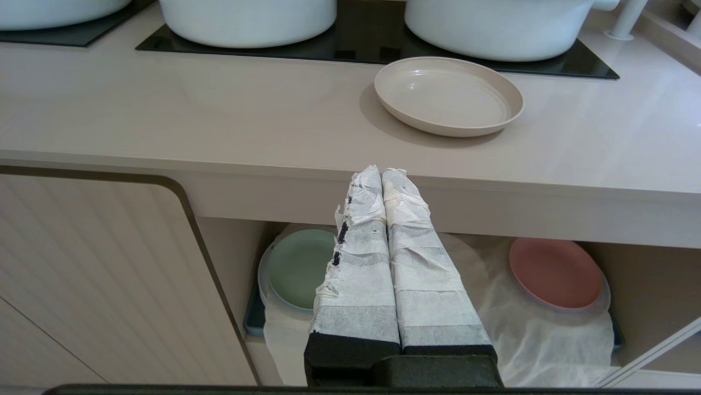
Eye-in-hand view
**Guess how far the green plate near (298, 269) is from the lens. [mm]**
780 millimetres.

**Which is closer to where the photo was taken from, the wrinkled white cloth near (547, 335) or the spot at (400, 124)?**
The spot at (400, 124).

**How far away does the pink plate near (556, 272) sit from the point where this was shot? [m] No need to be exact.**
0.79 metres.

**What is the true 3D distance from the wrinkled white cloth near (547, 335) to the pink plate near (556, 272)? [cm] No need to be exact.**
15 centimetres.

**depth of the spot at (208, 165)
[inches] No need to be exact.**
15 inches.

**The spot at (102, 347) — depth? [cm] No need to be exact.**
76 centimetres.

